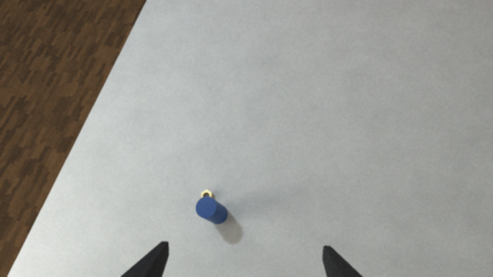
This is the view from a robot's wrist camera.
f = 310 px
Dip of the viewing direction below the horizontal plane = 63°
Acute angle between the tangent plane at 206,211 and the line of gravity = 90°
